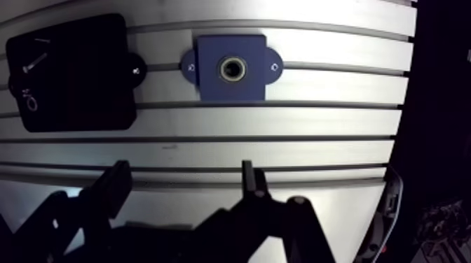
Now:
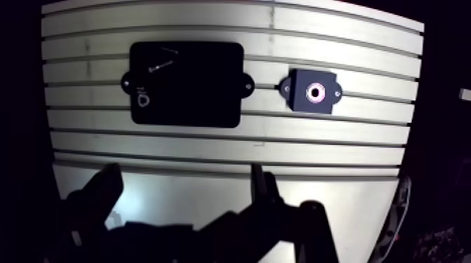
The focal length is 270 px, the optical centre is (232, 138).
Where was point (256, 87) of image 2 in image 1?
[149, 70]
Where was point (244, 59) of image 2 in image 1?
[129, 33]
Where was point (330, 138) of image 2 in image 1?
[273, 133]
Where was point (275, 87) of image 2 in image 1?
[178, 67]
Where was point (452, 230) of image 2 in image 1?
[459, 203]
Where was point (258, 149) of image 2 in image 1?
[169, 152]
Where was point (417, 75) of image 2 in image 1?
[411, 33]
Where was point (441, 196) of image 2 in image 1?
[447, 168]
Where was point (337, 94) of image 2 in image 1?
[274, 67]
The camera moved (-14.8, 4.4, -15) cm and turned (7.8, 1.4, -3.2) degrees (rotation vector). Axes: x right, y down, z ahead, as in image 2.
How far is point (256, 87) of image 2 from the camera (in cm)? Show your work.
Same point in image 1: (149, 70)
Lens distortion: too large to triangulate
Depth ≈ 47.7 cm
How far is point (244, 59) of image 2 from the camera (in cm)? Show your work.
Same point in image 1: (129, 33)
Lens distortion: too large to triangulate
Depth ≈ 45.8 cm
